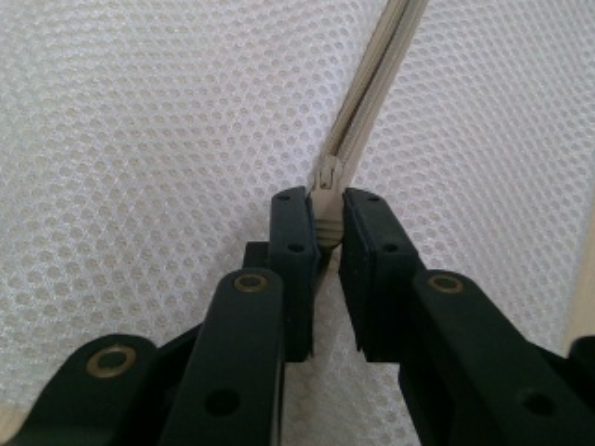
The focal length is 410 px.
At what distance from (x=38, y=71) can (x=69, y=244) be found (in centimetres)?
5.2

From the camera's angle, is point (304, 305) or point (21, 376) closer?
point (304, 305)

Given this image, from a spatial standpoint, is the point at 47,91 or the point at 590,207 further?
the point at 590,207

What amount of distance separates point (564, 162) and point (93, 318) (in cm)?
15.8

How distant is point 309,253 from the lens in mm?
76

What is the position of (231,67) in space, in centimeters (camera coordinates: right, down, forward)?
(-2.1, -5.0, 12.9)

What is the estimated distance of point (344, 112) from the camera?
0.126 m

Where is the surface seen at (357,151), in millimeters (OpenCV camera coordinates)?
(18, -21, 121)

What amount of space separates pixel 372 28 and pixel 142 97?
80mm

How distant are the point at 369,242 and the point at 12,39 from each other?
0.119m

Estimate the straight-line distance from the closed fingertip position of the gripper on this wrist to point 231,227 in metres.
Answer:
0.028

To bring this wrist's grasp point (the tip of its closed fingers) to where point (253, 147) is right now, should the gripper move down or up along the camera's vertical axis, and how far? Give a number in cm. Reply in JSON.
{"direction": "up", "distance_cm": 2.4}

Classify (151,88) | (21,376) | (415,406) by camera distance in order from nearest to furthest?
(415,406) < (21,376) < (151,88)

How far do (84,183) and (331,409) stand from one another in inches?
3.70

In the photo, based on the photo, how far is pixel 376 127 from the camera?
0.128 metres

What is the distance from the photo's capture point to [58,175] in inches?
4.43

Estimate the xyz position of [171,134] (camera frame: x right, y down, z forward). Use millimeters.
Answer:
(-38, -27, 121)

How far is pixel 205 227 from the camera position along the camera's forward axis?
4.35 inches

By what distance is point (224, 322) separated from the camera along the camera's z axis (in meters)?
0.061

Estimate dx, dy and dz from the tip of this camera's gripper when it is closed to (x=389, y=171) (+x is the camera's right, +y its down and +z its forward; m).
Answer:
(0.019, -0.018, 0.017)

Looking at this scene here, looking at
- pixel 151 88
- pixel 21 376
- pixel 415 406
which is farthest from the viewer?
pixel 151 88

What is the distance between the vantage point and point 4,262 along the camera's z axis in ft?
0.346

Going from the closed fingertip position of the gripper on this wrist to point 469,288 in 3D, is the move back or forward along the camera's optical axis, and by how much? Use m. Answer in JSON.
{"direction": "back", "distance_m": 0.043}

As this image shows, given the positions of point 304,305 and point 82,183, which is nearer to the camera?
point 304,305

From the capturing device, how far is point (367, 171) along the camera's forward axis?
0.120 metres

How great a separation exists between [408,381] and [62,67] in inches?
4.90

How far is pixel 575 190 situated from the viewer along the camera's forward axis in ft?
0.455
